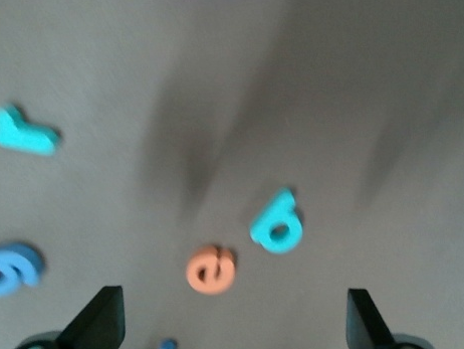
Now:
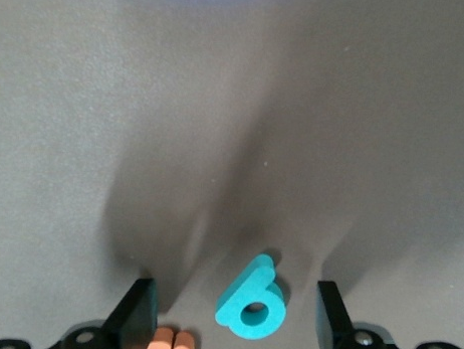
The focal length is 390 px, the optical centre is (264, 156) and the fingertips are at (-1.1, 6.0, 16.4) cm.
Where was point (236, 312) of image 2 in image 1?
[265, 231]
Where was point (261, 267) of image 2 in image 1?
[284, 195]
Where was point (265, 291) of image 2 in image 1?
[286, 214]
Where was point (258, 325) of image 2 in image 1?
[282, 241]
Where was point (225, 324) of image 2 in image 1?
[257, 240]
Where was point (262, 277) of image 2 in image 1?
[284, 204]
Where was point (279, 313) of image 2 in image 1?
[297, 231]
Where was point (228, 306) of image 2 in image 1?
[259, 226]
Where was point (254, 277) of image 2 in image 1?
[278, 204]
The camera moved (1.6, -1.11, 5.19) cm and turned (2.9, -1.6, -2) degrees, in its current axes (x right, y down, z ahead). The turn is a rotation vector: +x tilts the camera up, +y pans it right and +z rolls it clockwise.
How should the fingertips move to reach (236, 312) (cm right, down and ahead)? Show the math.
In image 1: (265, 231)
Lens distortion: small
With the camera's turn undone = (265, 231) rotated by (-2.9, 1.6, 2) degrees = (273, 252)
Disparity in y = 252 - 312 = -60 px
Pixels from centre = 252 - 156 = 96 px
Depth = (focal length × move down - pixels from centre × move ahead) / disparity = (390 × (-1.11) - 96 × 5.19) / (-60) = (-432.9 - 498.24) / (-60) = -931.14 / (-60) = 15.5 cm
Right of the camera = (x - centre x) × depth / focal length = (236 - 264) × 15.5 / 390 = -1.1 cm
Down from the camera = (y - centre y) × depth / focal length = (312 - 156) × 15.5 / 390 = 6.2 cm
From the fingertips = (right, down, depth) - fingertips = (-1.1, 6.2, 15.5) - (-1.1, 6.0, 16.4) = (0.0, 0.2, -0.9) cm
Between the fingers? yes
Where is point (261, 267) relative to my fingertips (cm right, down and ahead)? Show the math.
In image 1: (284, 195)
Lens distortion: small
With the camera's turn undone = (284, 195) rotated by (-2.9, 1.6, 2) degrees = (293, 216)
Disparity in y = 216 - 267 = -51 px
Pixels from centre = 216 - 156 = 60 px
Depth = (focal length × move down - pixels from centre × move ahead) / disparity = (390 × (-1.11) - 60 × 5.19) / (-51) = (-432.9 - 311.4) / (-51) = -744.3 / (-51) = 14.6 cm
Right of the camera = (x - centre x) × depth / focal length = (261 - 264) × 14.6 / 390 = -0.1 cm
Down from the camera = (y - centre y) × depth / focal length = (267 - 156) × 14.6 / 390 = 4.2 cm
From the fingertips = (right, down, depth) - fingertips = (-0.1, 4.2, 14.6) - (-1.1, 6.0, 16.4) = (1.0, -1.8, -1.8) cm
Between the fingers? no
